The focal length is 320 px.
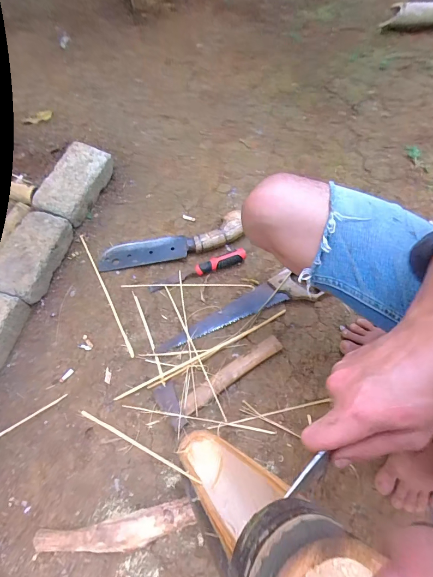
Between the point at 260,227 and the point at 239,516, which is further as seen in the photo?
the point at 260,227

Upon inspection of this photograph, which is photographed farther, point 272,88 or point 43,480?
point 272,88

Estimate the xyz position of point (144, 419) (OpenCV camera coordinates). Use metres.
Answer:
(-0.143, 0.259, 0.640)

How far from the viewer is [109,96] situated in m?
1.05

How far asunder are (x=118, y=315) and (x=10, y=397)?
0.27 m

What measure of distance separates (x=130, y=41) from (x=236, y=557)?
150.0cm

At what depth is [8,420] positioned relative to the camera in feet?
2.10

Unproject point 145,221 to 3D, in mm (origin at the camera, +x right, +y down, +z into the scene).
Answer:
(-183, -174, 836)

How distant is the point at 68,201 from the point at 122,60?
721mm

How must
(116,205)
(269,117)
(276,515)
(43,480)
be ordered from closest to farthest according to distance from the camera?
(276,515)
(43,480)
(116,205)
(269,117)

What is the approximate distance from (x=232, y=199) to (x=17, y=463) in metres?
0.74

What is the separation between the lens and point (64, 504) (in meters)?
0.58

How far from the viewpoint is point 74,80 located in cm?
109.9

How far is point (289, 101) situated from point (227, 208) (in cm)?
46.4

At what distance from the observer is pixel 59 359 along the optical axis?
0.69 m

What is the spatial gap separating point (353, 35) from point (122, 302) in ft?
4.02

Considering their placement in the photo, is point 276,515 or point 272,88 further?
point 272,88

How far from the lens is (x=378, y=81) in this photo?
3.393 ft

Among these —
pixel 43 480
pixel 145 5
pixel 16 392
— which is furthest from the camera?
pixel 145 5

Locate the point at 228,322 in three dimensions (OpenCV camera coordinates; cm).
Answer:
(2.6, 7.3, 70.7)

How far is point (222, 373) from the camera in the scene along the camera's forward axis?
650mm

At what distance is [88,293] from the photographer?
75.0 cm

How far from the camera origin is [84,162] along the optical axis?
82.9cm
